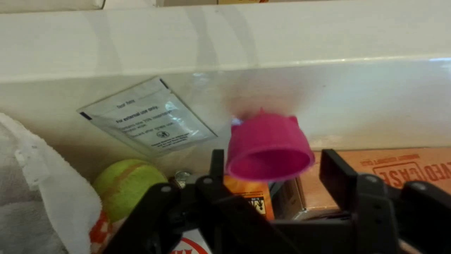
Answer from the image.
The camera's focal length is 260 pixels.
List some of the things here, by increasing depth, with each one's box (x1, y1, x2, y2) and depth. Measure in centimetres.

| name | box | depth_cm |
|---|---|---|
| white sachet packet | [77, 77, 216, 155] | 17.8 |
| green tennis ball | [93, 159, 167, 223] | 19.6 |
| orange cardboard box | [284, 148, 451, 219] | 24.5 |
| orange cardboard box | [223, 175, 274, 220] | 26.1 |

